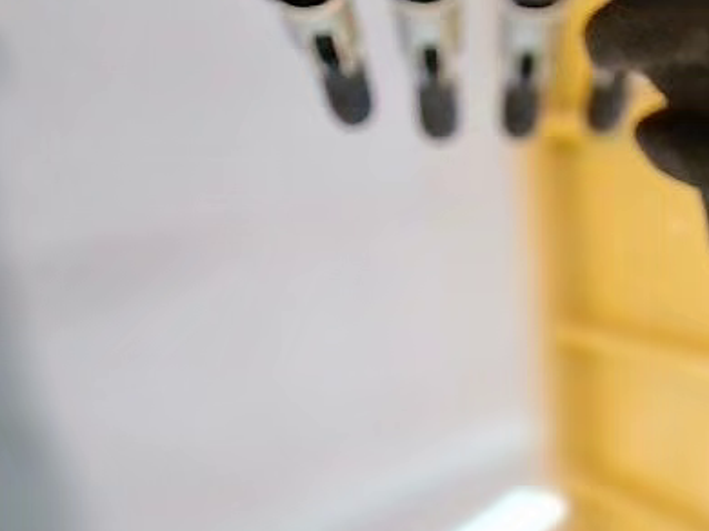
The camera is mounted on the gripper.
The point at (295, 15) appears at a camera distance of 5.1 in.
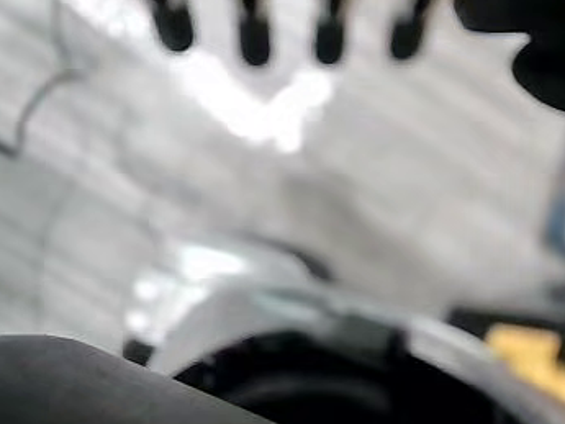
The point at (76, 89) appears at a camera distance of 22.0 in.
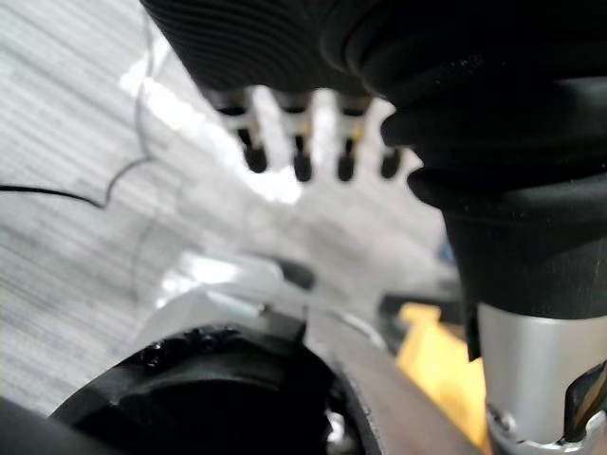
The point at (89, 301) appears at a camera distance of 18.8 in.
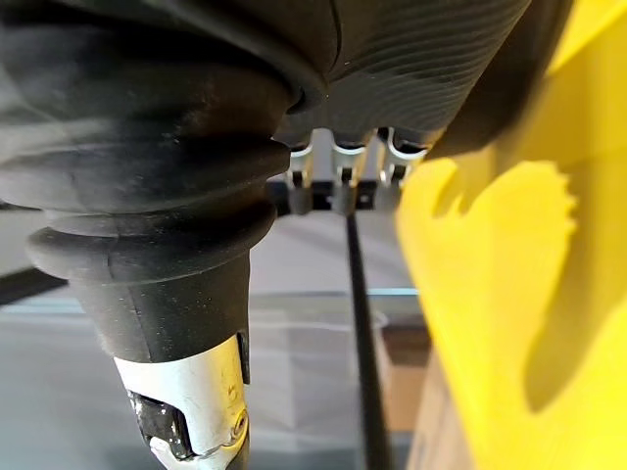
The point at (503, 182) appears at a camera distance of 5.7 in.
